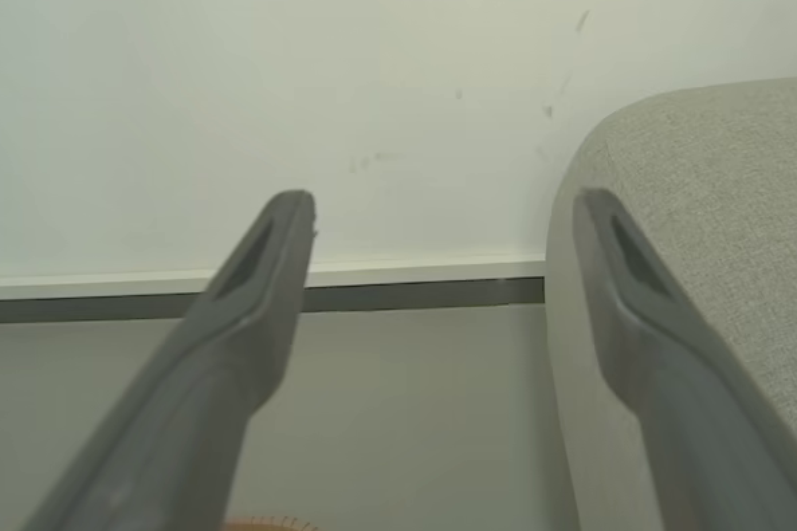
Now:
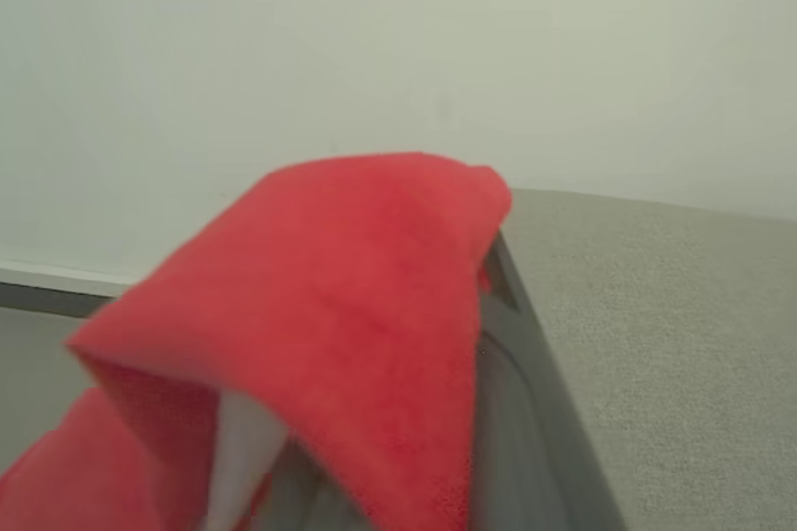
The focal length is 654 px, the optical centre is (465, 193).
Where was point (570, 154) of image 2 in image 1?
[704, 40]
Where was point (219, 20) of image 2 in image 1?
out of view
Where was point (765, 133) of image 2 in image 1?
out of view
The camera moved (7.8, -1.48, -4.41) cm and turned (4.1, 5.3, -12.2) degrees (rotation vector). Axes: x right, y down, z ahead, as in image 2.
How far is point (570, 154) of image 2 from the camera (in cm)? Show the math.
In image 1: (704, 40)
Lens distortion: small
Corrected for the turn = (704, 40) rotated by (-4.1, -5.3, 12.2) degrees = (656, 137)
Disparity in x = 656 - 570 = 86 px
Pixels from centre = 656 - 465 = 191 px
Depth = (focal length × move right - pixels from centre × move ahead) / disparity = (654 × 7.8 - 191 × (-4.41)) / 86 = (5101.2 - (-842.31)) / 86 = 5943.51 / 86 = 69.1 cm
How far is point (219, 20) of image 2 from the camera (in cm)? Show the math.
In image 1: out of view, so can't triangulate
Depth ≈ 63.6 cm
